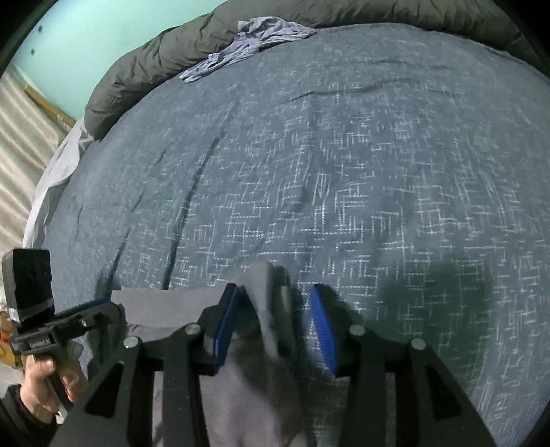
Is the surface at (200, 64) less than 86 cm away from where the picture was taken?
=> Yep
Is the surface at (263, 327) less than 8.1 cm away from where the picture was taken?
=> Nope
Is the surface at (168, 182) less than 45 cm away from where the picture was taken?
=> Yep
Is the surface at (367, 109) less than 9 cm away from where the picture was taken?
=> Nope
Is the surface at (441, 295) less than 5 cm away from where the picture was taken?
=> Nope
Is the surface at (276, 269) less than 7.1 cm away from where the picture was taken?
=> Nope
